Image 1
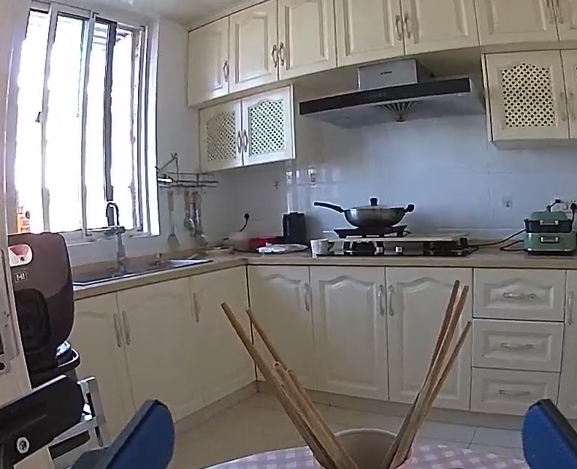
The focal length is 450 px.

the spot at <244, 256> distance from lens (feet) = 8.2
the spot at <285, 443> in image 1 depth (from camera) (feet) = 6.0
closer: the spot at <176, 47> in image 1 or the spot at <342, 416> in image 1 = spot at <342, 416> in image 1
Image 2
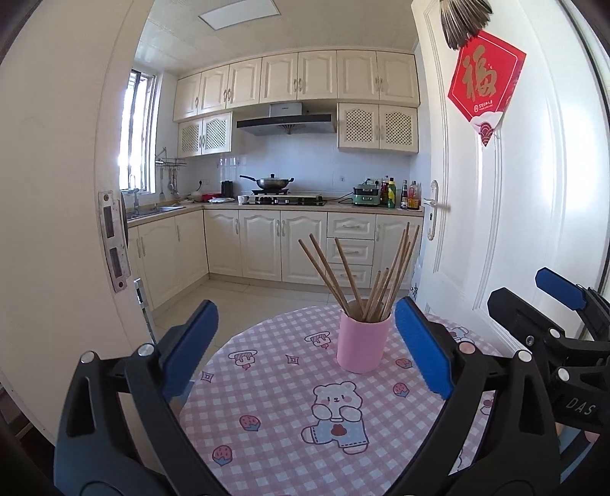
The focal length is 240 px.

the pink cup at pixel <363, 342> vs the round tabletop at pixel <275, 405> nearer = round tabletop
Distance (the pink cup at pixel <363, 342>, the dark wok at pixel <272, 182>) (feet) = 6.6
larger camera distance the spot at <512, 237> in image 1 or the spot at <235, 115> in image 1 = spot at <235, 115> in image 1
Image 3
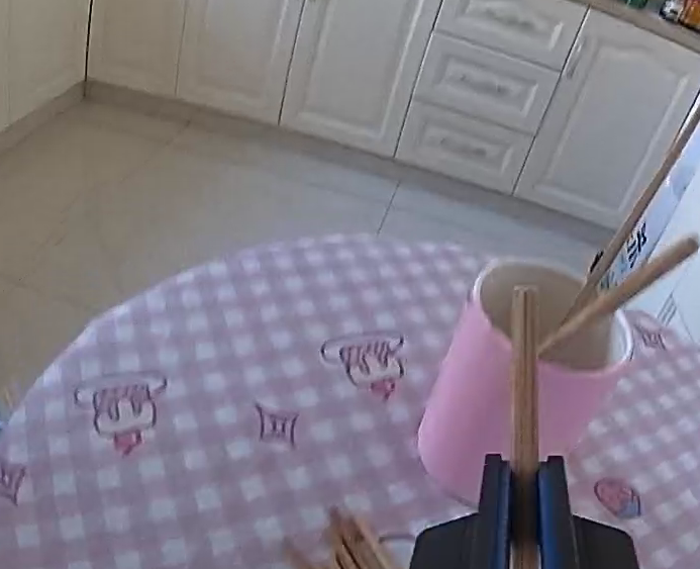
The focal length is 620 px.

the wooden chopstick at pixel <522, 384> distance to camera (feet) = 0.4
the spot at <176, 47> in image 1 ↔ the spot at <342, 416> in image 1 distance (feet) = 8.0
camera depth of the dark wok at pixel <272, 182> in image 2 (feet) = 7.1
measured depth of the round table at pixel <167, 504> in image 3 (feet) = 0.9
